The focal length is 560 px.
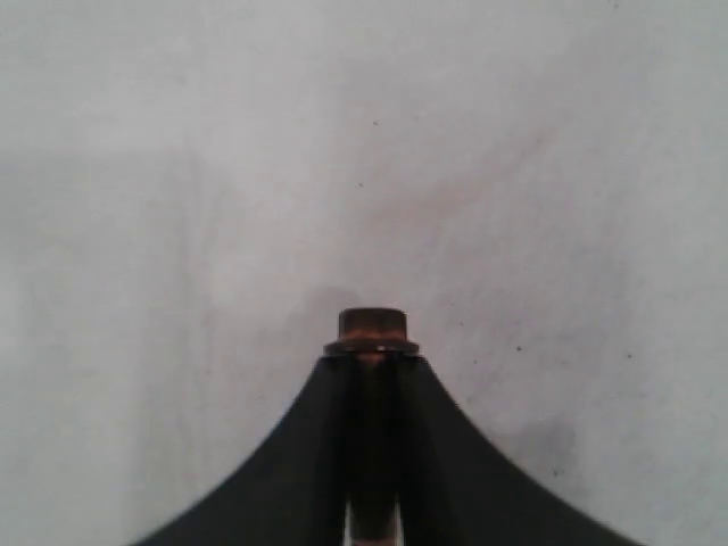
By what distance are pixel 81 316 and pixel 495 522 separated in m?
0.12

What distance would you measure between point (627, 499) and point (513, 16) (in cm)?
12.1

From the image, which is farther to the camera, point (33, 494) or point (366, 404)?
point (33, 494)

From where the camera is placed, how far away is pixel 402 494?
103mm

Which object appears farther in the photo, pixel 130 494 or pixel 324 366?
pixel 130 494

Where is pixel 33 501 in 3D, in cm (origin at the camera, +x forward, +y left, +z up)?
(13.9, 8.1, -6.2)

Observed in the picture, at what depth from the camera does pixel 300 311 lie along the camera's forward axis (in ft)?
0.46

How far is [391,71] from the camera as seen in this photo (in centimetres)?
14.6

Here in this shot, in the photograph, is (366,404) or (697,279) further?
(697,279)

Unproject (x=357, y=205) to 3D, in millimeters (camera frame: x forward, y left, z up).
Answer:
(143, 2, 11)

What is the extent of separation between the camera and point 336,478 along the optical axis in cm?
8.1

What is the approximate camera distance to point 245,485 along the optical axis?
71mm

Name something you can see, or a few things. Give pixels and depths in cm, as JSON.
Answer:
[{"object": "bolt", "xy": [371, 328], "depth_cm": 11.1}]

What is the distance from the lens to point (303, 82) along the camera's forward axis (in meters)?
0.15

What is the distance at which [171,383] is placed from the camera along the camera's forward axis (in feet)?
0.46

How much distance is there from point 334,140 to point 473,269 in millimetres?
48

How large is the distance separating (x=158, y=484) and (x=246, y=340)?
4.0cm

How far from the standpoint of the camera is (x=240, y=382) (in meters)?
0.14
